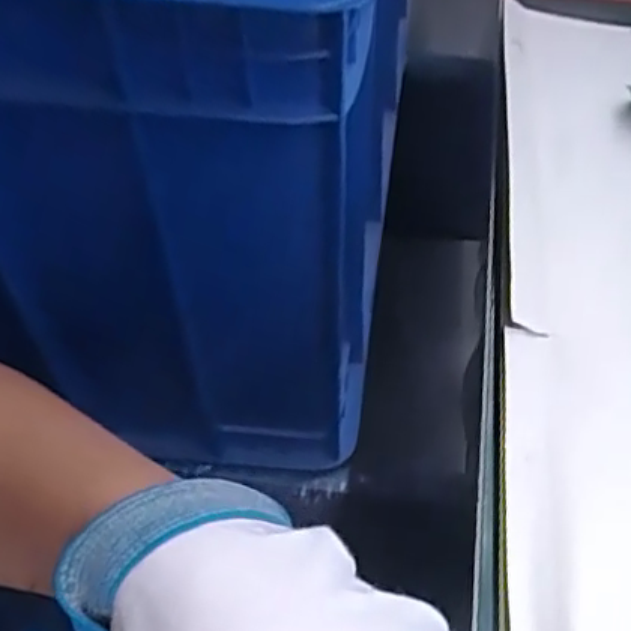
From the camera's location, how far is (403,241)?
91.0 centimetres

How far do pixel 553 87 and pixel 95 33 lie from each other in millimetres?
248

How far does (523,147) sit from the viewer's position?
45.1cm

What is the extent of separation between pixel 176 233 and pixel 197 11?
16.3 centimetres

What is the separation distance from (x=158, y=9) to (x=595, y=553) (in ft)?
1.477

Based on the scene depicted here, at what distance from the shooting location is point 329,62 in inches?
11.27

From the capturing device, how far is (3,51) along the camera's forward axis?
0.296 m

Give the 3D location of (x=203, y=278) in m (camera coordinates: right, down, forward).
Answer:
(-0.055, -0.017, 0.450)

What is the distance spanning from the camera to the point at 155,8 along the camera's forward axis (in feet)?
0.897

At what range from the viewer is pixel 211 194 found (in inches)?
14.99

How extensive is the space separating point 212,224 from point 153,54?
0.121 m

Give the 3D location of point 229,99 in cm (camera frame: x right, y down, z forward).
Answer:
(-2.7, -7.0, 29.9)

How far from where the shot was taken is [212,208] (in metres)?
0.391

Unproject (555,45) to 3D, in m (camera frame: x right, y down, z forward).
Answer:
(0.126, -0.139, 0.450)

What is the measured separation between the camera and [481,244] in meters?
0.849

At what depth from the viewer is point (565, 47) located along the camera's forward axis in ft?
1.480
